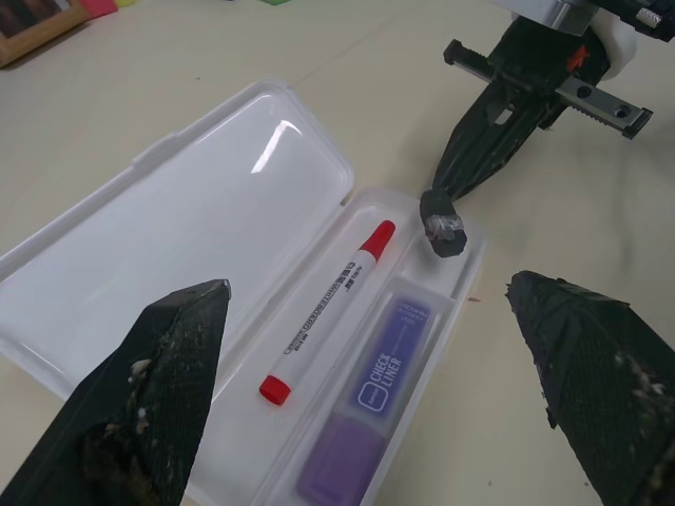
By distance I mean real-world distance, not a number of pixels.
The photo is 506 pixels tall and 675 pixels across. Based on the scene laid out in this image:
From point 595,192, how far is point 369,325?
0.658ft

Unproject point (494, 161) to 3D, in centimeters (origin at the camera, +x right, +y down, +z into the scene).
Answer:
(8.8, -5.3, 23.5)

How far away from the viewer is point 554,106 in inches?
9.13

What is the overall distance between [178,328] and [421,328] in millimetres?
160

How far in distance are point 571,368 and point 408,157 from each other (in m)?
0.257

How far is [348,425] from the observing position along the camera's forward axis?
18.3 cm

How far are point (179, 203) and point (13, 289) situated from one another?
7.8 centimetres

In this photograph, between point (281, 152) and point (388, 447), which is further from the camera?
point (281, 152)

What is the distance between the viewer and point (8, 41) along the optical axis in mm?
402

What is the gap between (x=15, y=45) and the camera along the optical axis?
0.407 m

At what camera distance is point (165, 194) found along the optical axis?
0.674 feet

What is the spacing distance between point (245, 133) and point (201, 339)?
18.0 centimetres

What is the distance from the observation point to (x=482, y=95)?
239 mm

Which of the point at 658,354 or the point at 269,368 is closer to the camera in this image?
the point at 658,354

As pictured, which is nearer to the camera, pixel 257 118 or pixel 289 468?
pixel 289 468

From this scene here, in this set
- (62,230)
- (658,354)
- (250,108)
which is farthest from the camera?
(250,108)

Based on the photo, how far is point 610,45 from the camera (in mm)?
225

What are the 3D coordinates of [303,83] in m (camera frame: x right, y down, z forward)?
(-0.033, -0.159, 0.387)

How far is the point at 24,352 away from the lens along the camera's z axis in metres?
0.157

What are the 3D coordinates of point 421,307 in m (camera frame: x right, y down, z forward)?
(0.044, 0.028, 0.224)

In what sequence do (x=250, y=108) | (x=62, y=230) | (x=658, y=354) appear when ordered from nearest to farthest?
(x=658, y=354) < (x=62, y=230) < (x=250, y=108)

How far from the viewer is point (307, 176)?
25.8 centimetres

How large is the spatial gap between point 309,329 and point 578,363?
15.2 centimetres
